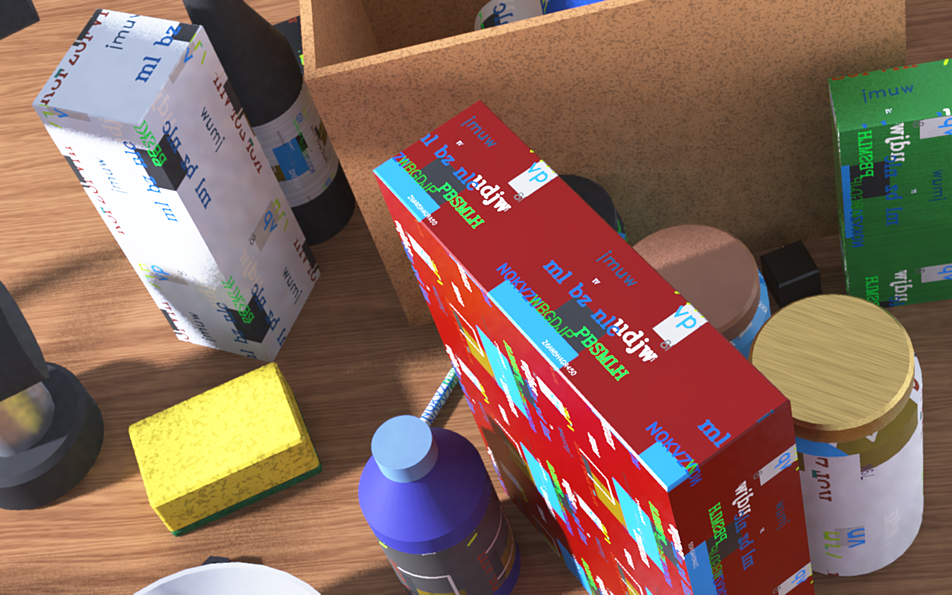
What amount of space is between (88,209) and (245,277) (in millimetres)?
208

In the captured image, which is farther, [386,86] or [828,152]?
[828,152]

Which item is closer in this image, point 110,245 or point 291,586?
point 291,586

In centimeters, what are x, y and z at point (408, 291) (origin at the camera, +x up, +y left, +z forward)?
(0.4, 3.9, 99.7)

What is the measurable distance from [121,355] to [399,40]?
268mm

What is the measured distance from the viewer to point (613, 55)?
33.91 inches

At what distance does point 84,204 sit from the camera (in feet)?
3.754

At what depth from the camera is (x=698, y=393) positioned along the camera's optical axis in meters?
0.624

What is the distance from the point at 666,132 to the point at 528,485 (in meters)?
0.205

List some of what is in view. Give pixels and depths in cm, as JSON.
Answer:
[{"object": "bottle", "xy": [437, 512], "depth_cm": 82.8}]

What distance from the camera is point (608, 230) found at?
67.7 centimetres

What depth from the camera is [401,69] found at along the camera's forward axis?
0.853m

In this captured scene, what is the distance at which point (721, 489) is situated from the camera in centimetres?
62.8

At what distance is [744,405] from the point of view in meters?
0.617

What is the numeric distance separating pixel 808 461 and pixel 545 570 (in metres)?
0.189

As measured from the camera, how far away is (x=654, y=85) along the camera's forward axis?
2.895 ft

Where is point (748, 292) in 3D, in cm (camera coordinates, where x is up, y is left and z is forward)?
(0.2, -13.3, 83.4)

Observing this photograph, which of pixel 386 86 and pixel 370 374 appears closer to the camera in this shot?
pixel 386 86
